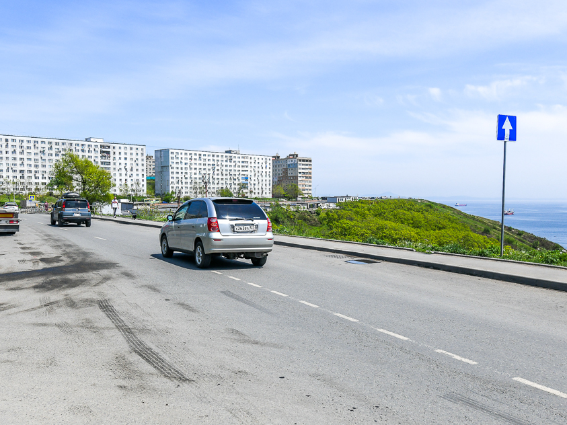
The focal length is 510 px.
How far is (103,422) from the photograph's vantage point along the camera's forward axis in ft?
12.3

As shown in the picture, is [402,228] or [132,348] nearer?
[132,348]

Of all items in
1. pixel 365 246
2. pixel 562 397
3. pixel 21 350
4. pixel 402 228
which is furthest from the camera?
pixel 402 228

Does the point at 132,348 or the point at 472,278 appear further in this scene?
the point at 472,278

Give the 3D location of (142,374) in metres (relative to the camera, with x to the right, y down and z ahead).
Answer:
(-1.38, 1.58, 4.83)

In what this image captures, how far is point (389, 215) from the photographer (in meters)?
39.4

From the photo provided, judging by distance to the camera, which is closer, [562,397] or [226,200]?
[562,397]

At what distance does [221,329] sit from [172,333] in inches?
25.6

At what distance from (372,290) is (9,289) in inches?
277

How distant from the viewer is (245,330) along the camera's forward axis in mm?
6611

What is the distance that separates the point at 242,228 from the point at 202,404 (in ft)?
28.5

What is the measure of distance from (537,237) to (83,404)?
6164 centimetres

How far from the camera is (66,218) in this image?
32592 millimetres

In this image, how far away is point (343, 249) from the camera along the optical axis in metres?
16.7

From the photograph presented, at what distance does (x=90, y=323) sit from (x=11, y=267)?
7256mm

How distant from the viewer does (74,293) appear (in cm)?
914

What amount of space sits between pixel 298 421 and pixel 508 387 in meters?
2.10

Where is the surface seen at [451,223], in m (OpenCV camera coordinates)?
(13.78, 0.94, 41.87)

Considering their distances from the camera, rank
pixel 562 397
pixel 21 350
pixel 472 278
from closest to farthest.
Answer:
pixel 562 397, pixel 21 350, pixel 472 278

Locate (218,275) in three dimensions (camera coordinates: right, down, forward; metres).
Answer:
(-1.51, 1.47, 11.69)

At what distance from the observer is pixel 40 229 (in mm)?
29390

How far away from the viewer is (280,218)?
4337cm

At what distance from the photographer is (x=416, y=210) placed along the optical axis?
42.5 metres
